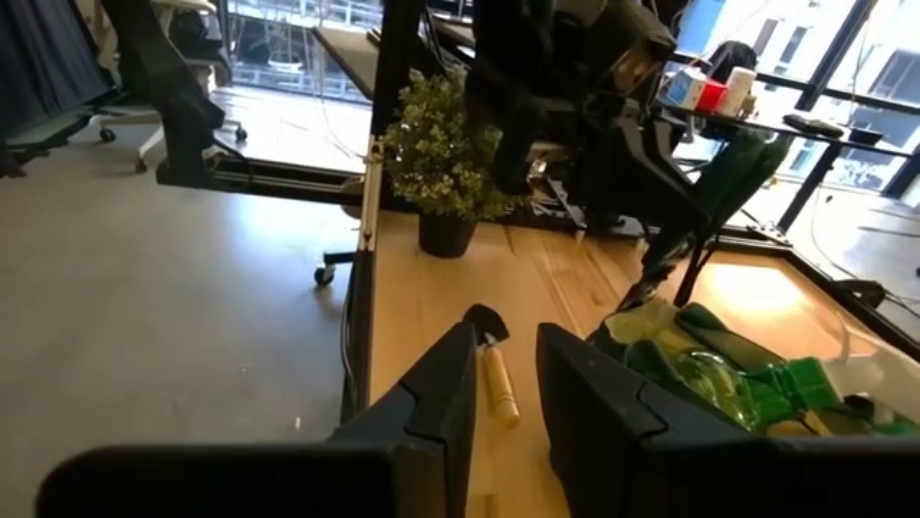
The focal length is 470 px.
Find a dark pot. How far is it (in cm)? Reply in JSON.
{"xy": [446, 230], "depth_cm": 56.6}
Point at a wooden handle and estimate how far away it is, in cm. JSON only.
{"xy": [503, 402], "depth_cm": 39.4}
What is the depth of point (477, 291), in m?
0.550
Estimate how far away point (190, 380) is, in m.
1.277
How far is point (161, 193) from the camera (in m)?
2.016
